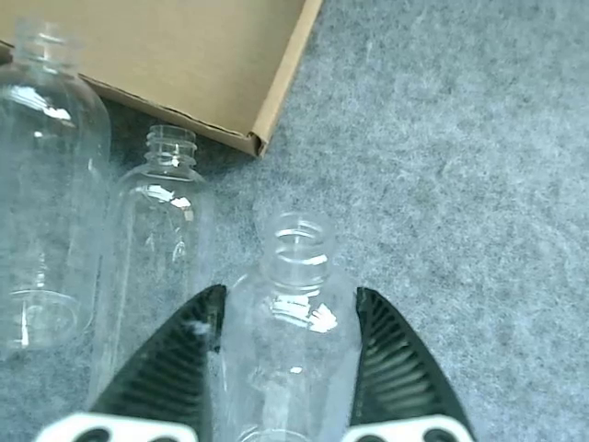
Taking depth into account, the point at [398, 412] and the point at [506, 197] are 14.8 cm apart.
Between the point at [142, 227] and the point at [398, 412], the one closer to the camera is the point at [398, 412].
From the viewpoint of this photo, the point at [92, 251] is 18.1 cm away.
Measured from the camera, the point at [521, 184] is 19.8 cm away.
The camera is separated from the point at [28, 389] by 17.8 cm.
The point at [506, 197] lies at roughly 19.8 cm from the camera.
